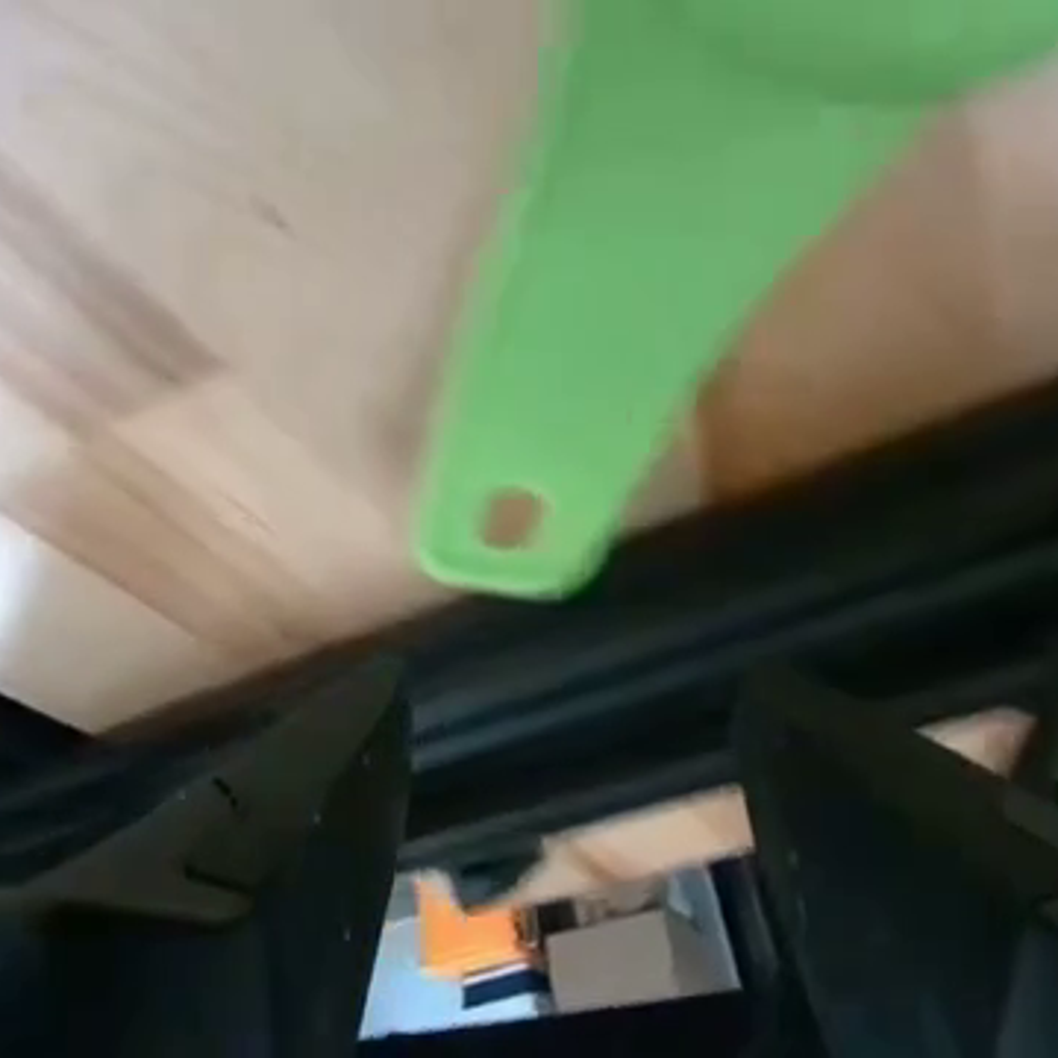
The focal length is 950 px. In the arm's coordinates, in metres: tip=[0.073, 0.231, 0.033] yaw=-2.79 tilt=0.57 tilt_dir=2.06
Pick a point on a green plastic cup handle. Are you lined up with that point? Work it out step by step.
Green plastic cup handle: at (653, 298)
Where the gripper would land: (540, 457)
Gap right in the picture ≈ 0.013 m
Gap up in the picture ≈ 0.023 m
Picture right, in the arm's axes = (cos(yaw), sin(yaw)) = (cos(-2.79), sin(-2.79)) = (-0.939, -0.344)
Picture up, in the arm's axes = (-sin(yaw), cos(yaw)) = (0.344, -0.939)
Move = gap right * picture right + gap up * picture up = 0.013 * (-0.939, -0.344) + 0.023 * (0.344, -0.939) = (-0.004, -0.026) m
Goal = tip + move = (0.073, 0.231) + (-0.004, -0.026) = (0.069, 0.205) m
Length of the move = sqrt((-0.004)^2 + (-0.026)^2) = 0.026 m
Lined up (within 0.02 m)? 0.026 >= 0.02, so no
